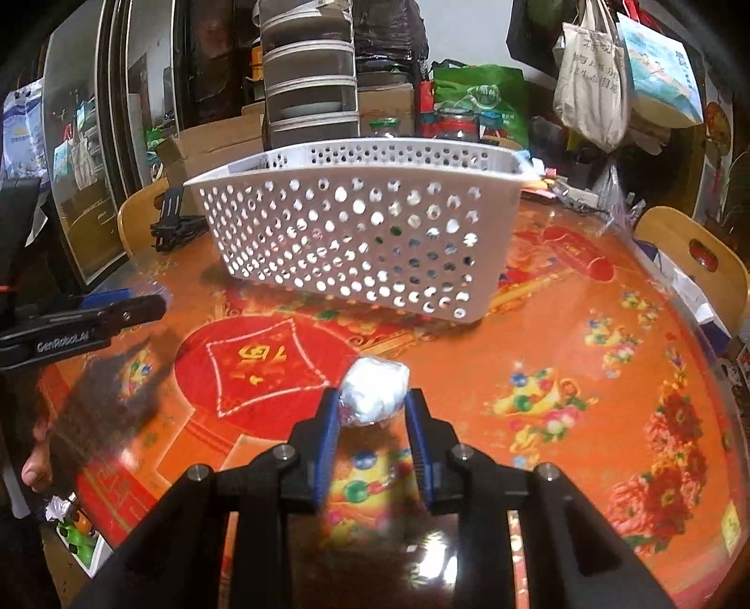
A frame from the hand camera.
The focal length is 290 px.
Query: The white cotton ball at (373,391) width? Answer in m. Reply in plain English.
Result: To fit around the white cotton ball at (373,391), the fingers should spread 0.029 m.
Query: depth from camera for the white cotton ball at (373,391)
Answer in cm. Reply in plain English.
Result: From where the picture was taken, the white cotton ball at (373,391) is about 11.3 cm away.
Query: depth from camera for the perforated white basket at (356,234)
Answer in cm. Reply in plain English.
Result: The perforated white basket at (356,234) lies at roughly 18.3 cm from the camera.
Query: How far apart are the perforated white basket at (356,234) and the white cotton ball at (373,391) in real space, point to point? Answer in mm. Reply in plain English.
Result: The actual distance between the perforated white basket at (356,234) and the white cotton ball at (373,391) is close to 111 mm.
